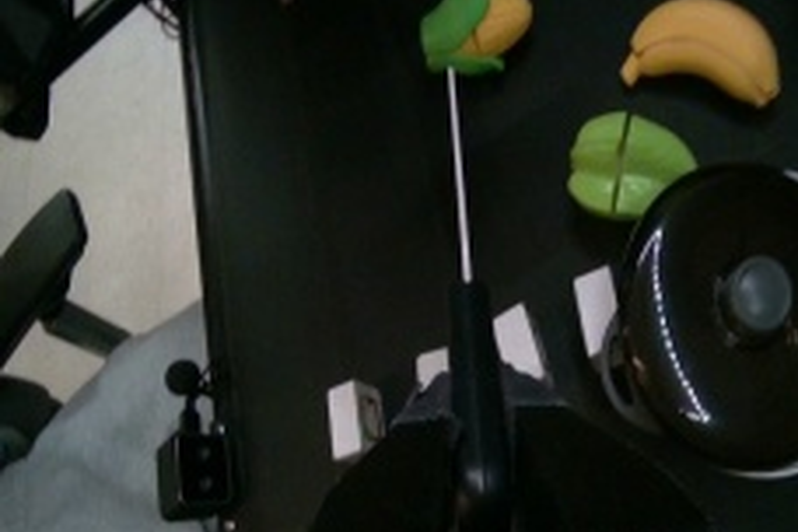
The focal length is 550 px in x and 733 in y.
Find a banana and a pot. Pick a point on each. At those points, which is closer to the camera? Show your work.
Banana: pixel (715, 40), depth ~ 31.9 cm
Pot: pixel (754, 327), depth ~ 23.4 cm
Depths: 23.4 < 31.9
Answer: pot
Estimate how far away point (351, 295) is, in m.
0.41
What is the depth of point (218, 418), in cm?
44.0
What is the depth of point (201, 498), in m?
0.41
